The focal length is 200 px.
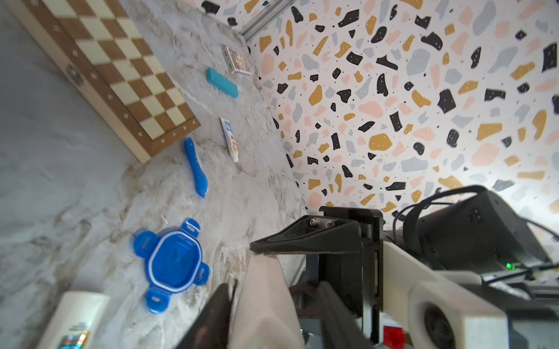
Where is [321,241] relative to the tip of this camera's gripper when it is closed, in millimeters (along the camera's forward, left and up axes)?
(49, -33, 9)

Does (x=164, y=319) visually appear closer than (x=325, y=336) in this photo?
No

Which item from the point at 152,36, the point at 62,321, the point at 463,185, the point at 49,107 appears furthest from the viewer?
the point at 463,185

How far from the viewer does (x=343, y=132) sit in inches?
26.11

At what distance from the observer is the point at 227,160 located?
1.491 ft

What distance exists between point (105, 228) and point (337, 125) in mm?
638

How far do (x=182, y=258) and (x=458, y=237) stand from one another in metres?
0.342

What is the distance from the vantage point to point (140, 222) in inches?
10.91

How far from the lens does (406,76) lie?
1.814 feet

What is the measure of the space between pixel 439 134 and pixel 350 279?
606 mm

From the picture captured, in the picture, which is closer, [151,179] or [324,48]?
[151,179]

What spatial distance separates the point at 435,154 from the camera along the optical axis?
0.575 m

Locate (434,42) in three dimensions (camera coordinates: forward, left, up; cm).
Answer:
(50.9, -40.9, 33.8)

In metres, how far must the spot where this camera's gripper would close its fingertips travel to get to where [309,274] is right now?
0.110

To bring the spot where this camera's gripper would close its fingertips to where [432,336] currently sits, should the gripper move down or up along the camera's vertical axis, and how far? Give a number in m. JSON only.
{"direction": "down", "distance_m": 0.022}

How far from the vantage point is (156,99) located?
0.308m

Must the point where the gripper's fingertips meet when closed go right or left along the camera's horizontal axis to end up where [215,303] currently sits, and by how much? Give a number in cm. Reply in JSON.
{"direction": "left", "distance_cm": 2.4}

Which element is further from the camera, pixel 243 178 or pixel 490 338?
pixel 243 178

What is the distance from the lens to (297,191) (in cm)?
71.7

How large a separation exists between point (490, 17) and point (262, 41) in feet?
1.964

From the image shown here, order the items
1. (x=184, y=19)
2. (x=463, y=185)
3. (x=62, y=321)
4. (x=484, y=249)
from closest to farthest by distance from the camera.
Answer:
(x=484, y=249) < (x=62, y=321) < (x=184, y=19) < (x=463, y=185)

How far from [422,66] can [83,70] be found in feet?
2.347

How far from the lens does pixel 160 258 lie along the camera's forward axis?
0.936 feet

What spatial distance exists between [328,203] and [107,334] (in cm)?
66.8

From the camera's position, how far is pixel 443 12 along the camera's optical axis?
19.15 inches

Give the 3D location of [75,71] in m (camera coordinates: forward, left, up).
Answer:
(0.236, 0.242, 0.124)

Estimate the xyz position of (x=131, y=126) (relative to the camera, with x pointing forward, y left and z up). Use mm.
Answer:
(269, 199, 70)
